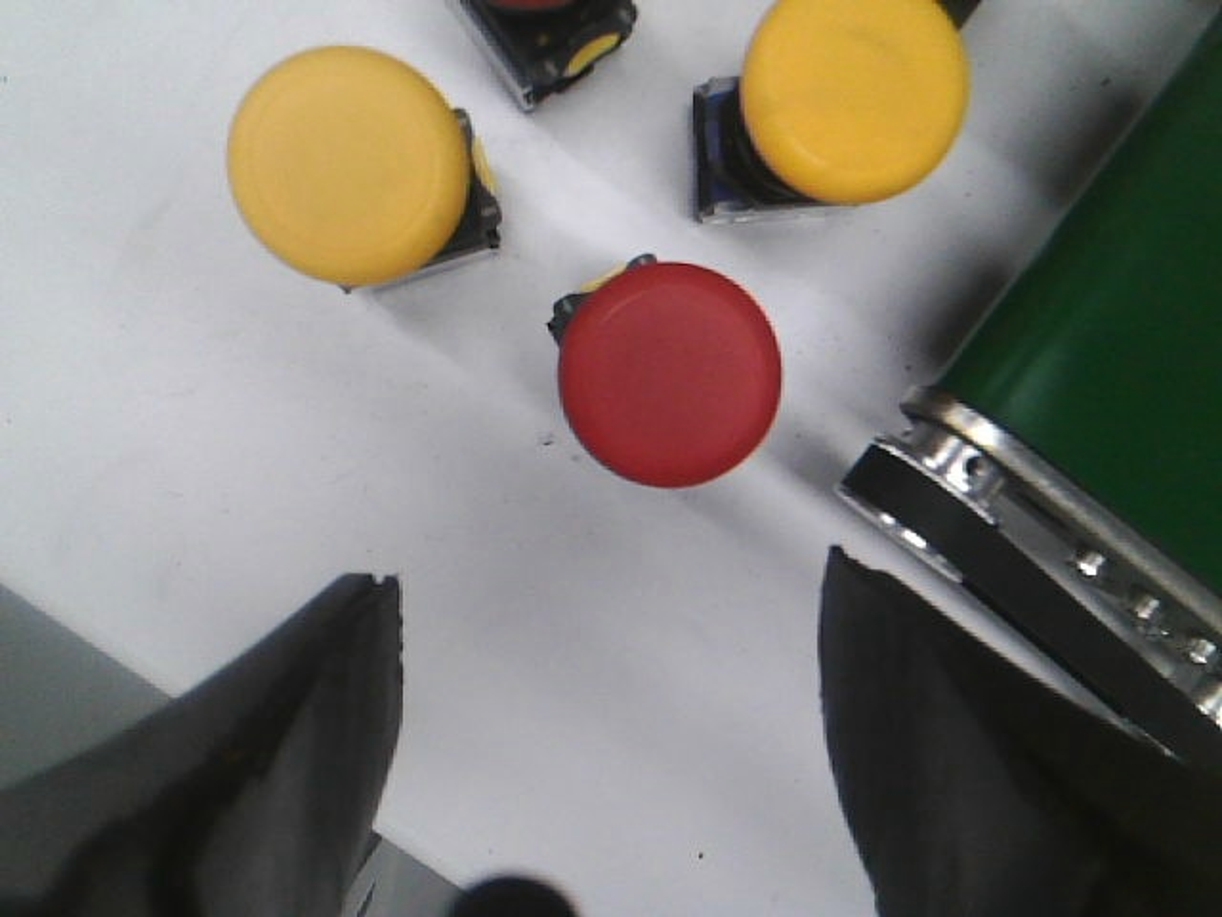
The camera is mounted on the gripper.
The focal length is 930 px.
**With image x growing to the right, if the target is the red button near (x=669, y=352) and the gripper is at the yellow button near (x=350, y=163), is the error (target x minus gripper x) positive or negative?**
positive

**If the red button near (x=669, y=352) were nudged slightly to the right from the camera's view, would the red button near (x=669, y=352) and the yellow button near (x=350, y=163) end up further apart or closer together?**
further apart

